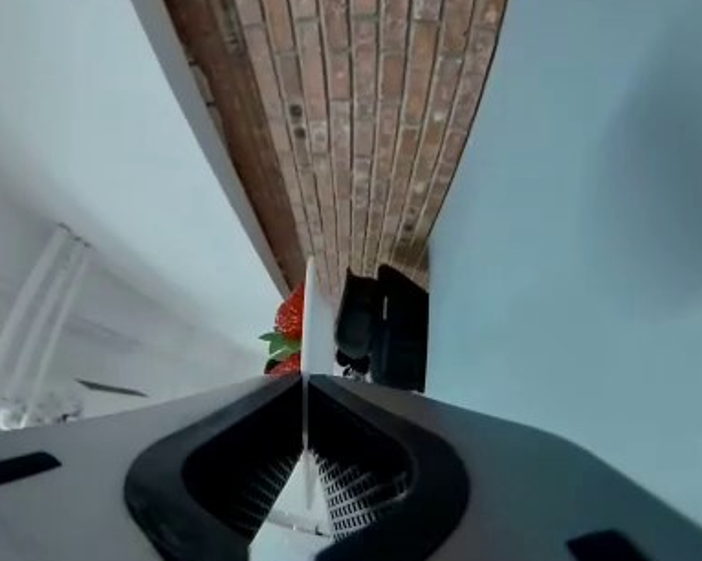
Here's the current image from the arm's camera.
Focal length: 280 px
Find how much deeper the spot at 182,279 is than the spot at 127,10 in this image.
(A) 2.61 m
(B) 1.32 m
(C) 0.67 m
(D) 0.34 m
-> B
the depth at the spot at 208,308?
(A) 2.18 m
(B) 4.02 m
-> A
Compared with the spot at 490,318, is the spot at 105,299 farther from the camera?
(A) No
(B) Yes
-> B
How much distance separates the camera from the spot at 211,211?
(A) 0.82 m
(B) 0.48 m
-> A
